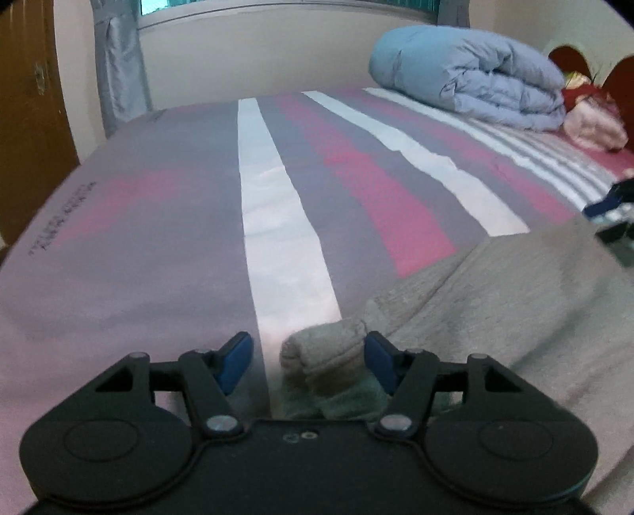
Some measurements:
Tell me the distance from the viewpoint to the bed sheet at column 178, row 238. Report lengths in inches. approximately 9.3 in
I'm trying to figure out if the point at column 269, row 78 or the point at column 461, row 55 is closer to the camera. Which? the point at column 461, row 55
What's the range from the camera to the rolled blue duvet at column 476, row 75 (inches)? approximately 21.4 in
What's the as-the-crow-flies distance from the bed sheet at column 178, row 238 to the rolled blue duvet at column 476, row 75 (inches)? approximately 30.6 in
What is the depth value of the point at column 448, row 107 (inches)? approximately 23.9 in
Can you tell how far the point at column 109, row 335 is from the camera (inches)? approximately 6.2 in
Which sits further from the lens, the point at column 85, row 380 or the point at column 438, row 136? the point at column 438, row 136
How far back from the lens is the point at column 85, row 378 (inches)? approximately 5.2 in
